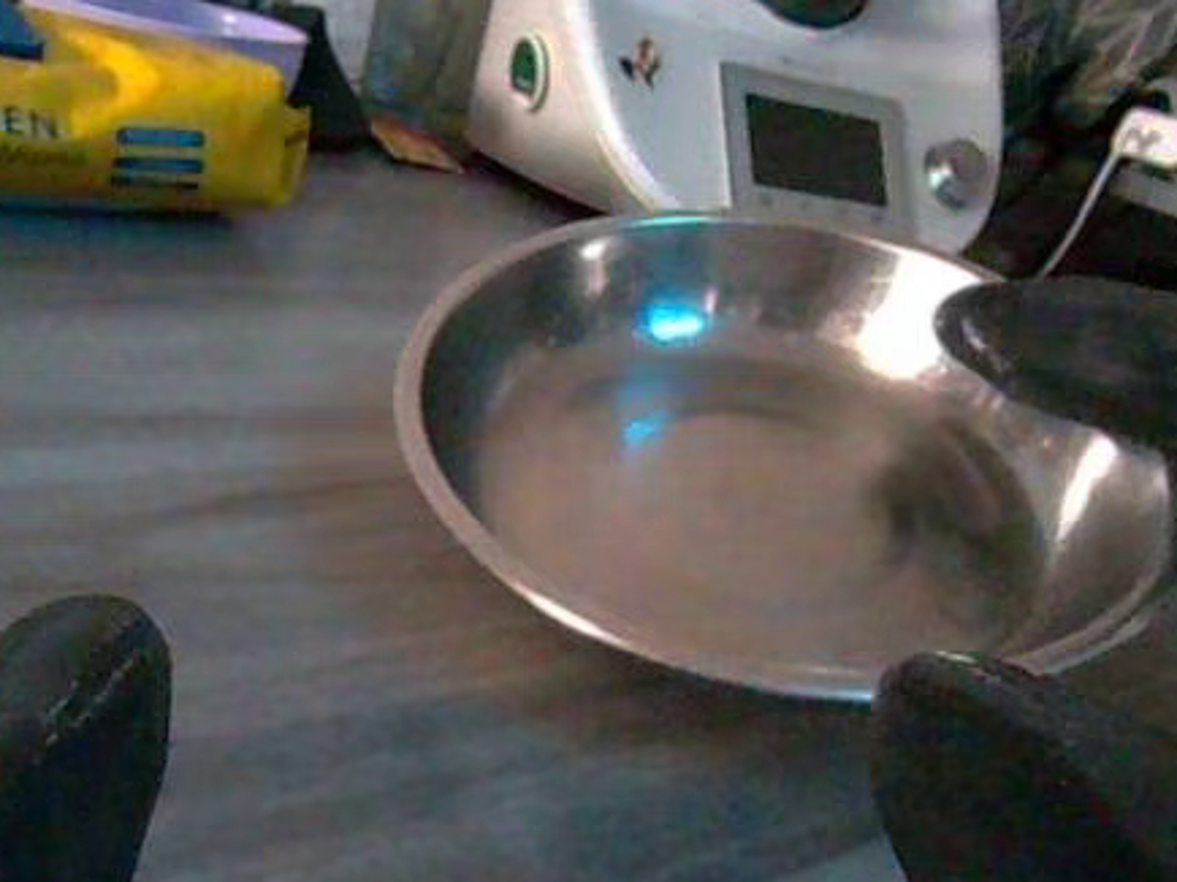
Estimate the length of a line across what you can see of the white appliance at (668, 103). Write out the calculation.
Physical size ≈ 28.6 cm
Opposite edges: (473, 103), (999, 103)
Size in the image = 999 - 473 = 526 px
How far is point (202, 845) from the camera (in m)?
0.16
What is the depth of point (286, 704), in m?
0.19
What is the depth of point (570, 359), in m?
0.29
